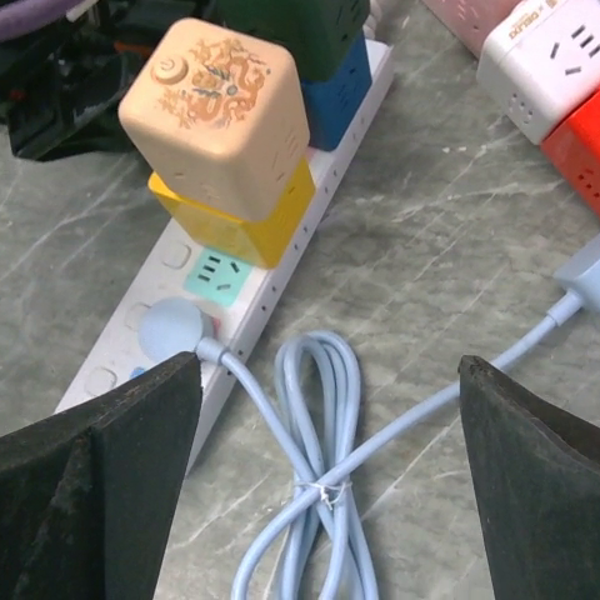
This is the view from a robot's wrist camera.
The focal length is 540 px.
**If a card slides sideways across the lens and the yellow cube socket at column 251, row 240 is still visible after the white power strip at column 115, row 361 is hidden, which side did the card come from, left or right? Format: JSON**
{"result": "left"}

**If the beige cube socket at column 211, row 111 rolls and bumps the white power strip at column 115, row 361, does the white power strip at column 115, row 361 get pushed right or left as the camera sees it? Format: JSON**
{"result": "left"}

